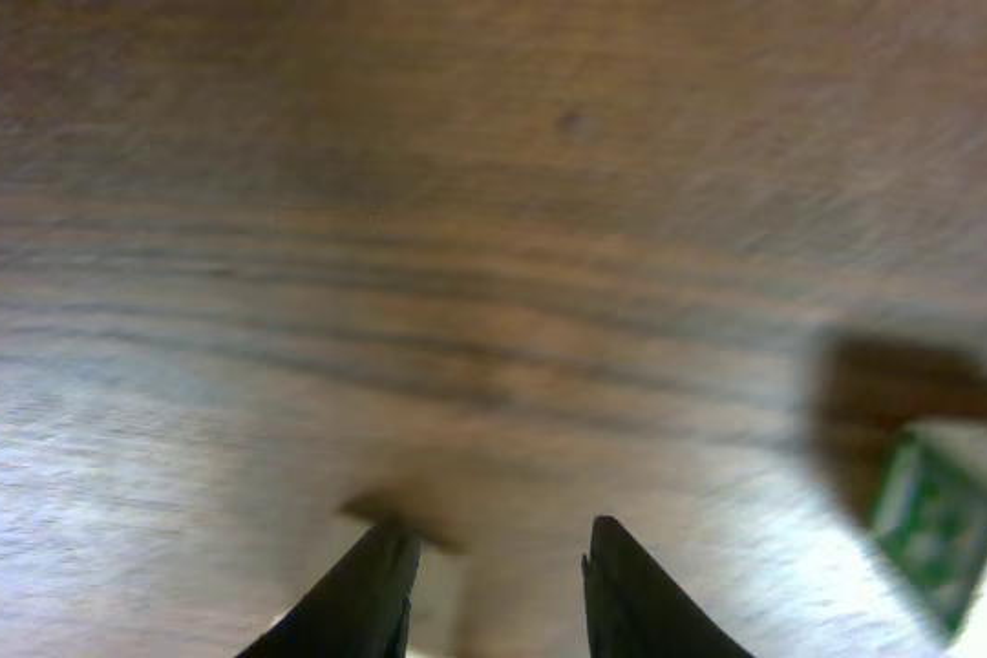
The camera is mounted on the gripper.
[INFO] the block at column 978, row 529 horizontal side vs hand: Right
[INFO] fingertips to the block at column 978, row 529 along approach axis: 0.007 m
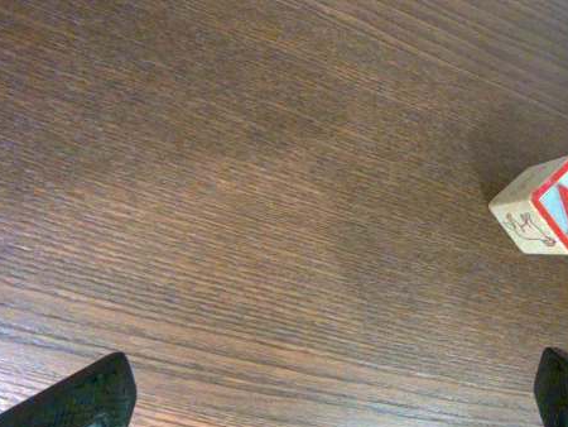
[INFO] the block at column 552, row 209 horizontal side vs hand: Right
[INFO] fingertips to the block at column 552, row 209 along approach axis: 0.077 m
